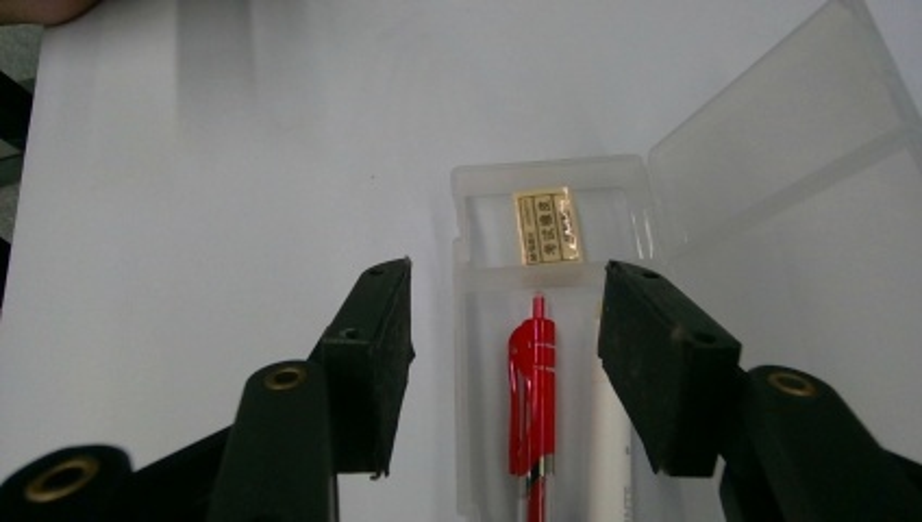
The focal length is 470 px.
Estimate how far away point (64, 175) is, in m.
0.220
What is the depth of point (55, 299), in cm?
19.4
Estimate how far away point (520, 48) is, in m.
0.226
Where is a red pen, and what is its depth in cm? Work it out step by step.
Location: (533, 409)
Endpoints: (512, 407), (553, 407)
Apparent size = 553 - 512 = 41 px
Physical size ≈ 1.3 cm
Distance = focal length × physical size / apparent size = 470 × 1.3 / 41 = 14.9 cm
